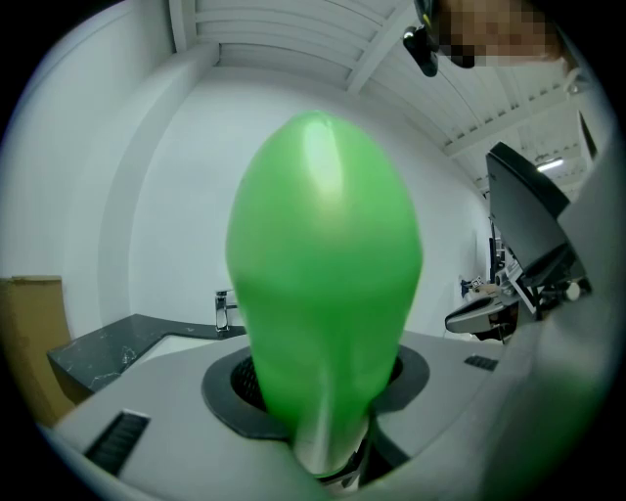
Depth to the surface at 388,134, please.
102.2 cm
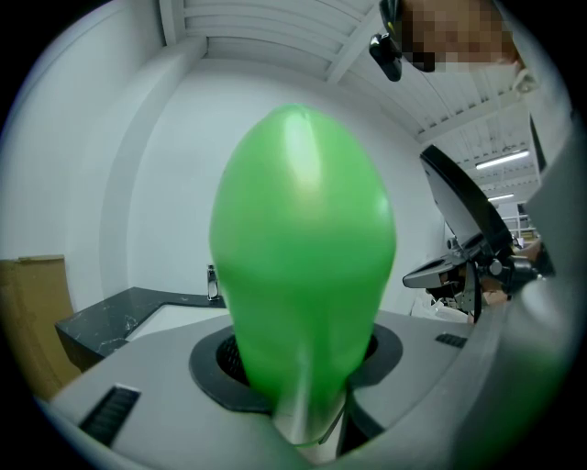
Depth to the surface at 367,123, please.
103.5 cm
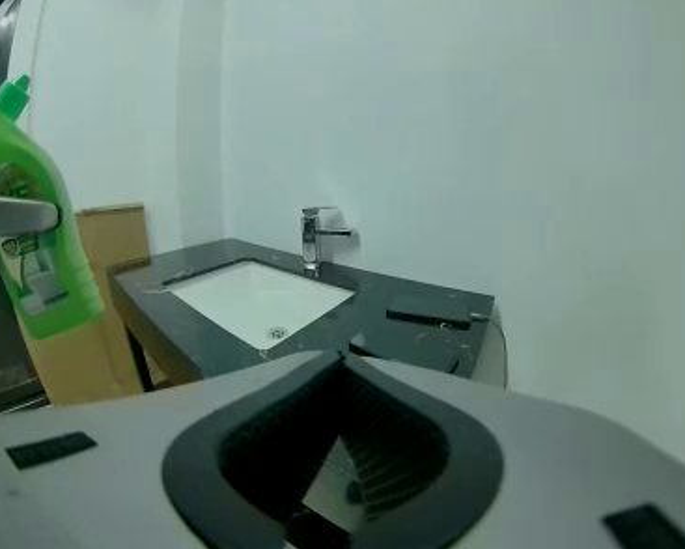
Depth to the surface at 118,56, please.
76.5 cm
